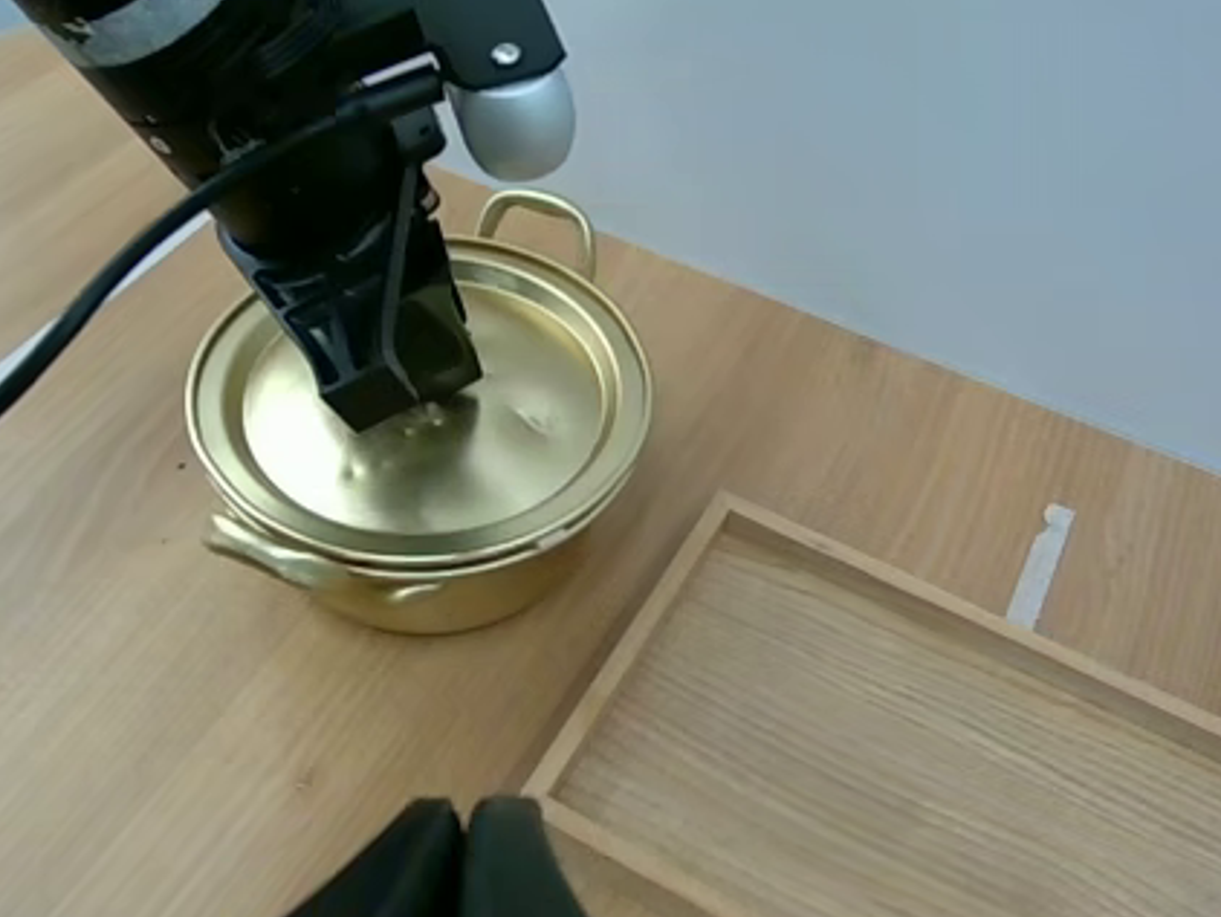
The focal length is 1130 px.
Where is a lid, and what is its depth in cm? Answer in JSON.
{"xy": [490, 472], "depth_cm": 39.3}
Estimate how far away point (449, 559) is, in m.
0.366
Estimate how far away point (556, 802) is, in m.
0.371
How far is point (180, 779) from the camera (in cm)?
39.3
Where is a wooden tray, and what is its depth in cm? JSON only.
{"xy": [1048, 877], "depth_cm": 38.0}
